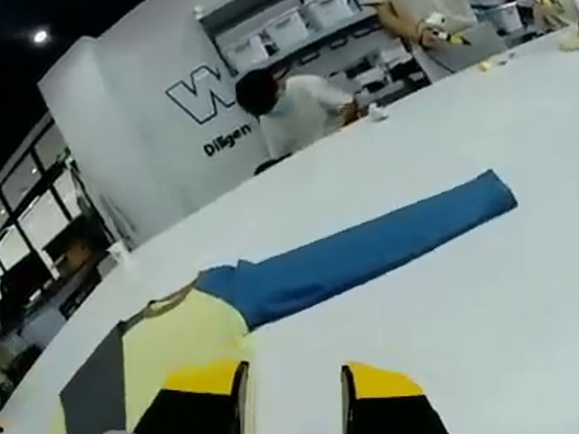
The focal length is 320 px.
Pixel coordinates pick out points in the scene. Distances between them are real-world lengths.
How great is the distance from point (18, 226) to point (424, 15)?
17.092 feet

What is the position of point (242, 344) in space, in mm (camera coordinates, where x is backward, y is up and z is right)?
(-300, -127, -46)

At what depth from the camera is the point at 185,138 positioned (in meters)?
2.814

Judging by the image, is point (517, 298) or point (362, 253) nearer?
point (517, 298)

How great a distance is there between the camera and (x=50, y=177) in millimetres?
3387

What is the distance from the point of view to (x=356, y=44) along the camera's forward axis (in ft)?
8.396

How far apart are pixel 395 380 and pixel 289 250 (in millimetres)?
373

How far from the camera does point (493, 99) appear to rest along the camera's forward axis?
564 mm

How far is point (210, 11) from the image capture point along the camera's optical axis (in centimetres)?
187.8

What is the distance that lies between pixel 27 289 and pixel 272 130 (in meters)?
2.774

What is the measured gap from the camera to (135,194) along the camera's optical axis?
270.7 cm

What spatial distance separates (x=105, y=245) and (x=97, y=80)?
1552 mm

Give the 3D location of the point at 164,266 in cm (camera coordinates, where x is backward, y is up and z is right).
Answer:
(-76.6, -12.7, -31.9)

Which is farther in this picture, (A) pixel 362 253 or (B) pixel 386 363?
(A) pixel 362 253

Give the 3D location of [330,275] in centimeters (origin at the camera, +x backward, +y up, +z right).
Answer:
(-33.0, -6.2, 4.3)

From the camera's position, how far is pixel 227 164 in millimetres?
2910

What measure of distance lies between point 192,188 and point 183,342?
8.951 ft

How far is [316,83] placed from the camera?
1.534m

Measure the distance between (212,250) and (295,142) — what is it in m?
1.131

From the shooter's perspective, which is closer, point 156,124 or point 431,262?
point 431,262

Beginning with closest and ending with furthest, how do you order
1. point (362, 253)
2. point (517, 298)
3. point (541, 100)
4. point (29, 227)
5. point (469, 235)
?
point (517, 298), point (469, 235), point (362, 253), point (541, 100), point (29, 227)

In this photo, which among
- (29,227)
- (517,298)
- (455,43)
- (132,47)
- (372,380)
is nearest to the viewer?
(372,380)

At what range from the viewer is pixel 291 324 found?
299 millimetres
